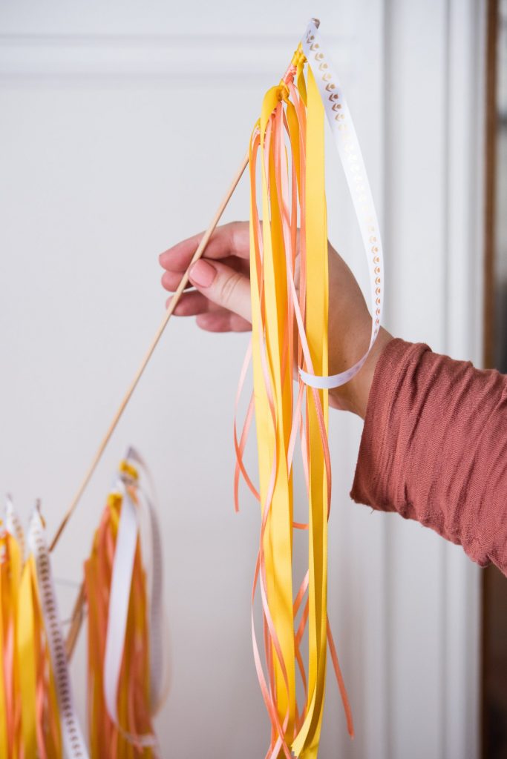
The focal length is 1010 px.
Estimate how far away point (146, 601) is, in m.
0.812
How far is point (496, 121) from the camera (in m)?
0.952
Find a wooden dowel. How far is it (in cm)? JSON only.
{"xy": [148, 353], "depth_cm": 68.5}
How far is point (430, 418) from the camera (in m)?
0.652
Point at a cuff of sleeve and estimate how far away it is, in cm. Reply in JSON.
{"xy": [379, 425], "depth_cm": 66.3}
